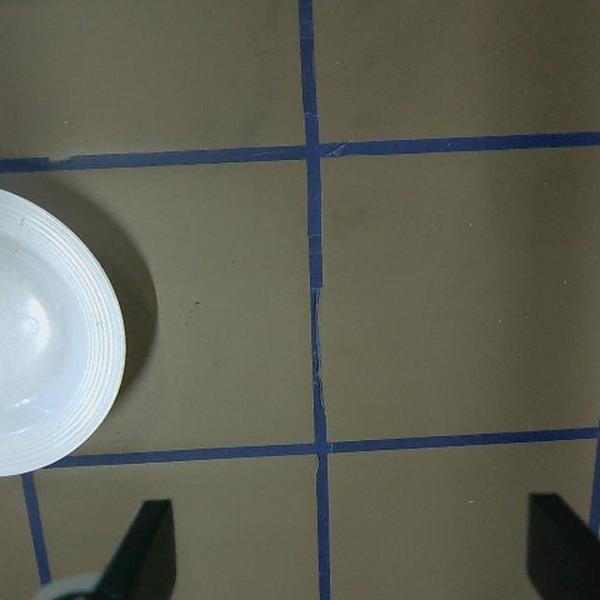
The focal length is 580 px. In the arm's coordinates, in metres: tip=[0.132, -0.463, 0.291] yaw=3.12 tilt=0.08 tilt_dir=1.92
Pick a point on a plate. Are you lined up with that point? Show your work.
Plate: at (14, 344)
Spot straight below the gripper: (308, 304)
Gap right in the image ≈ -0.227 m
Gap up in the image ≈ -0.023 m
Image right, in the arm's axes = (cos(yaw), sin(yaw)) = (cos(3.12), sin(3.12)) = (-1.000, 0.022)
Image up, in the arm's axes = (-sin(yaw), cos(yaw)) = (-0.022, -1.000)
Move = gap right × image right + gap up × image up = -0.227 × (-1.000, 0.022) + (-0.023) × (-0.022, -1.000) = (0.228, 0.018) m
Target = tip + move = (0.132, -0.463) + (0.228, 0.018) = (0.360, -0.445) m
Distance to move = √(0.228² + 0.018²) = 0.229 m
Lined up (within 0.02 m)? 0.229 ≥ 0.02, so no
